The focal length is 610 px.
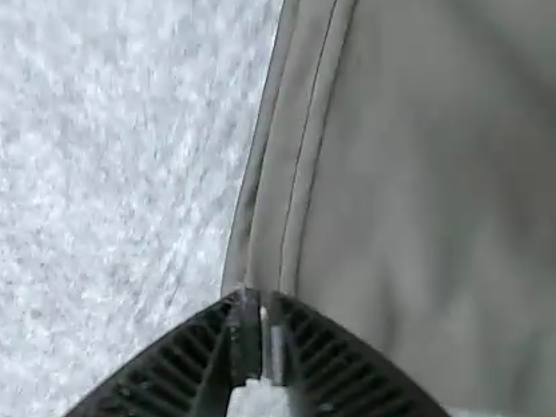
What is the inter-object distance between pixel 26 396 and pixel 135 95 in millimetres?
128

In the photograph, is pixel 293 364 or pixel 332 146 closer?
pixel 293 364

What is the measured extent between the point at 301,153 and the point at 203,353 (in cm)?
11.4

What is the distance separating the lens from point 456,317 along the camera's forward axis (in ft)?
0.747

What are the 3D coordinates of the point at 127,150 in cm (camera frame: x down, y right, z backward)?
(-2.1, -5.3, -21.7)

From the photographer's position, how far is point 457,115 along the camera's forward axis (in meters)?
0.212

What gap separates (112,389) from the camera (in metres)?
0.097

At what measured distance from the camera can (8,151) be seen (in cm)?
21.7

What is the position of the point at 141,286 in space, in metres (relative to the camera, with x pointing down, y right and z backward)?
(0.030, -0.052, -0.230)

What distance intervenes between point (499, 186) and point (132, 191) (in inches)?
5.20

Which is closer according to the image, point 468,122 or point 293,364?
point 293,364

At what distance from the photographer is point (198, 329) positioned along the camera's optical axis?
0.117 metres

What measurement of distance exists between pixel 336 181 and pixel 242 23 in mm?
63

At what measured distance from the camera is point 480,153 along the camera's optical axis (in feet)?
0.706

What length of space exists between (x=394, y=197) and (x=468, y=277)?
0.042m

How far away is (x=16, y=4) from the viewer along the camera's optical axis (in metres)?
0.204

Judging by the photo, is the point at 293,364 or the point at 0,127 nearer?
the point at 293,364

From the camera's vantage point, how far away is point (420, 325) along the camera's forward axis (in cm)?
22.7

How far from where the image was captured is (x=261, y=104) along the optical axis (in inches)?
8.30

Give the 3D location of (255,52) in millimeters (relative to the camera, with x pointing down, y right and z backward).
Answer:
(-53, -8, -208)

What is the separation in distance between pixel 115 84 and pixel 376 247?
108 mm
